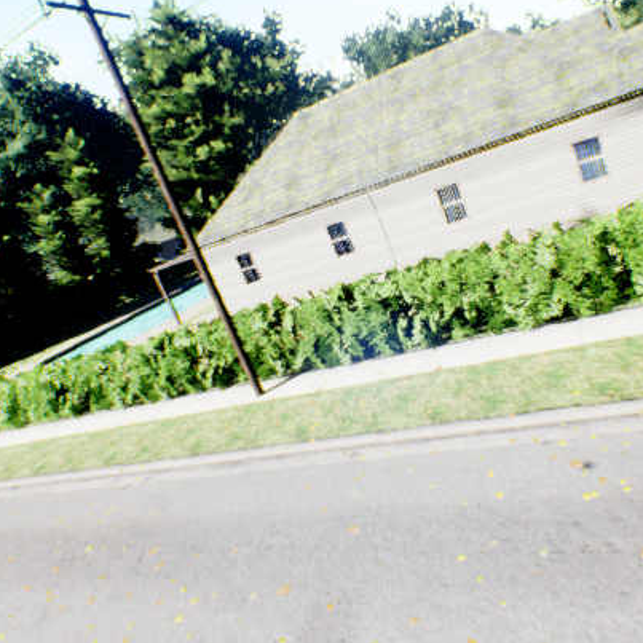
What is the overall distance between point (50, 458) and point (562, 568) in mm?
13375

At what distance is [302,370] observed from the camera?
42.6 ft

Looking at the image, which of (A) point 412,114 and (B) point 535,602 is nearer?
(B) point 535,602

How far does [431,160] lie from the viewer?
1817 cm

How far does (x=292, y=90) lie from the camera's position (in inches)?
2084

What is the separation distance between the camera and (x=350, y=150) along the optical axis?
21.3 meters

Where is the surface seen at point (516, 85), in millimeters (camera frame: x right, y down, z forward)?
(7189, -8735, 17409)

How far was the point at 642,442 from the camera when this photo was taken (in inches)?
234

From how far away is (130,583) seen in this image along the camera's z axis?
7.90 metres

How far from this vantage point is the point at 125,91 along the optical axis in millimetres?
10733

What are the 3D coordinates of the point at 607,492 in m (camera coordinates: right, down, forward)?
(3.16, 1.87, 5.51)

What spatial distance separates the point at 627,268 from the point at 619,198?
9060 mm

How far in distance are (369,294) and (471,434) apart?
4.44 m

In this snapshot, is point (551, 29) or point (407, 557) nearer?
point (407, 557)

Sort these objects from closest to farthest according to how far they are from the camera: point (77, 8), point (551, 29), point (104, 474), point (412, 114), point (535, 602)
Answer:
1. point (535, 602)
2. point (77, 8)
3. point (104, 474)
4. point (412, 114)
5. point (551, 29)

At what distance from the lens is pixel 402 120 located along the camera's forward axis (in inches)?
795

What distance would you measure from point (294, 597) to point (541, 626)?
2804 mm

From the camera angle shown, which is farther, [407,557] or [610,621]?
[407,557]

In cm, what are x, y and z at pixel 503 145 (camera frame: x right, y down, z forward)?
(647, -625, 1700)

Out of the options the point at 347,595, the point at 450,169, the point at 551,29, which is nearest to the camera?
the point at 347,595

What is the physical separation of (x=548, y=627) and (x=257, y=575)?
3.63 m

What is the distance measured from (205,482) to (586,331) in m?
7.41

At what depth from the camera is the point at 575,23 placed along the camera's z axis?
25799mm
